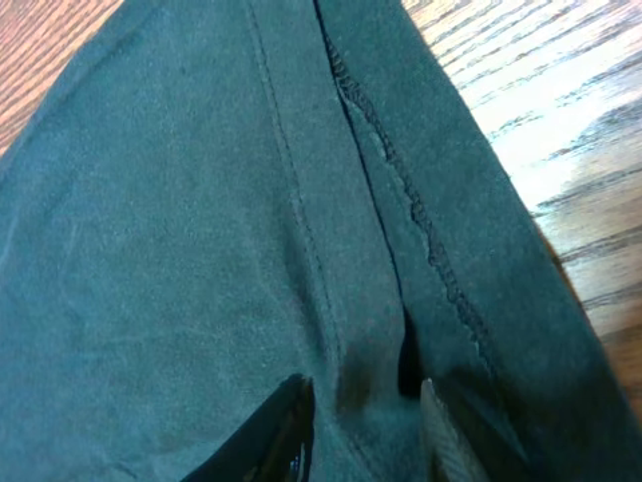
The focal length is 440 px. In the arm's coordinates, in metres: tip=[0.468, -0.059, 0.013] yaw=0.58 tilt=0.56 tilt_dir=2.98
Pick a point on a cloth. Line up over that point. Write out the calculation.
Cloth: pixel (182, 228)
Spot straight below the gripper: (395, 371)
Gap right in the image ≈ -0.078 m
Gap up in the image ≈ 0.034 m
Image right, in the arm's axes = (cos(yaw), sin(yaw)) = (cos(0.58), sin(0.58)) = (0.836, 0.548)
Image up, in the arm's axes = (-sin(yaw), cos(yaw)) = (-0.548, 0.836)
Move = gap right × image right + gap up × image up = -0.078 × (0.836, 0.548) + 0.034 × (-0.548, 0.836) = (-0.084, -0.014) m
New position = tip + move = (0.468, -0.059) + (-0.084, -0.014) = (0.384, -0.073) m
Length of the move = √((-0.084)² + (-0.014)²) = 0.085 m
Lined up to begin with (within 0.02 m)? 0.085 ≥ 0.02, so no
